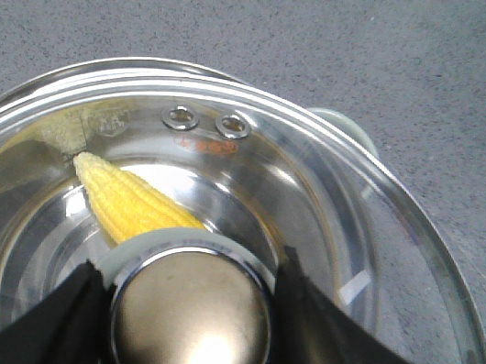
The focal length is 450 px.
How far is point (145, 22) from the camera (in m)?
0.479
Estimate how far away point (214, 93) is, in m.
0.202
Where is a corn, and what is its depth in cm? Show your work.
Position in the image: (129, 208)
Opposite edges: (110, 234), (146, 182)
Apparent span = sqrt((146 - 110)**2 + (234 - 182)**2) = 63 px
Actual span ~ 4.1 cm
Distance from the camera = focal length * actual span / apparent span = 450 * 4.1 / 63 = 29.3 cm
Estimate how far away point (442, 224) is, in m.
0.400
